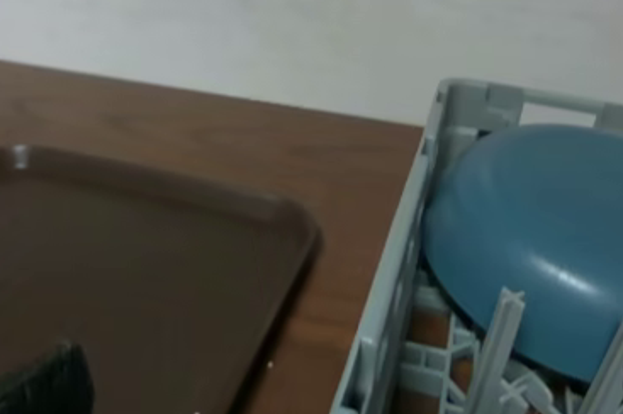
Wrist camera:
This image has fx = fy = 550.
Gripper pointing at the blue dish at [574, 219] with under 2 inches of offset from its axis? no
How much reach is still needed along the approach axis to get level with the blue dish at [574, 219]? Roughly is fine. I'd say 18 centimetres.
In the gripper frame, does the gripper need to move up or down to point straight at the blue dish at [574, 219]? The gripper should go down.
